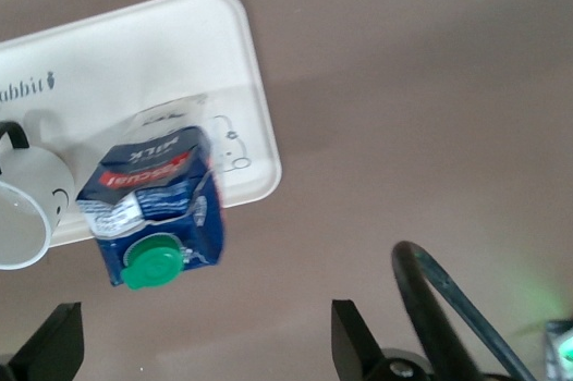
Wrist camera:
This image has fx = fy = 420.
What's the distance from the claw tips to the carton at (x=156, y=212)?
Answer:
It measures 110 millimetres.
